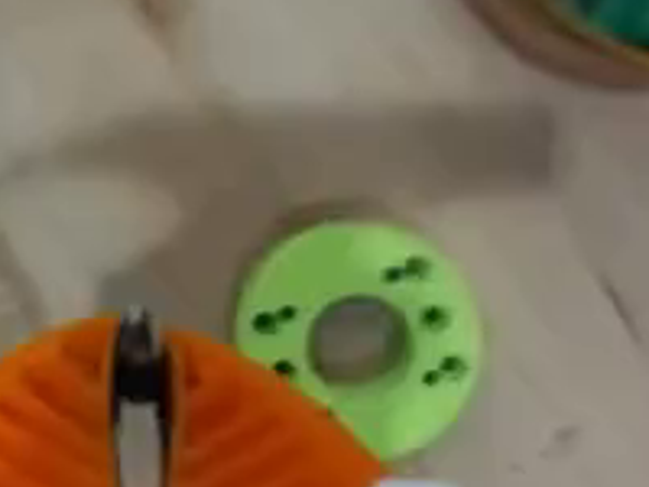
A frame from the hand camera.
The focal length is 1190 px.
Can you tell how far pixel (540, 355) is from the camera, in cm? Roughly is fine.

46 centimetres

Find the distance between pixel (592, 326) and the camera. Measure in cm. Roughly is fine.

46 centimetres

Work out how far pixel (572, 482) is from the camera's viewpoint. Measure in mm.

467 millimetres

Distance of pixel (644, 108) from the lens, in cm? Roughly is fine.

45 centimetres

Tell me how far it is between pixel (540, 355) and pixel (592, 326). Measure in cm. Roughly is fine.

2 centimetres

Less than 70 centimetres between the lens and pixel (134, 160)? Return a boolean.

true

